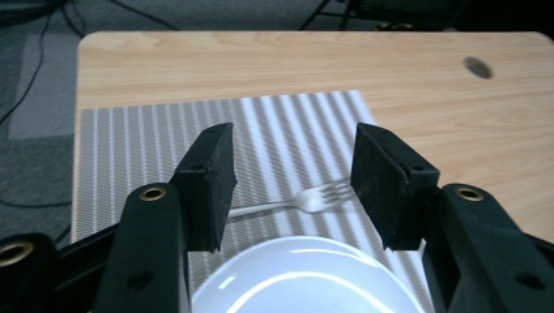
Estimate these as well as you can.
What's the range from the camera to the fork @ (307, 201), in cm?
I'd estimate 26.6 cm.
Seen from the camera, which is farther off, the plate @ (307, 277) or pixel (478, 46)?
Pixel (478, 46).
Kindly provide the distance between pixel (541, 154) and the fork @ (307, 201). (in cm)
My estimate is 34.5 cm.
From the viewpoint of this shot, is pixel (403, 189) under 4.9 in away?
yes
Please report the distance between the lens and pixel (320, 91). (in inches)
It's 13.6 in away.
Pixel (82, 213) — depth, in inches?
Pixel (82, 213) sits about 8.7 in away.
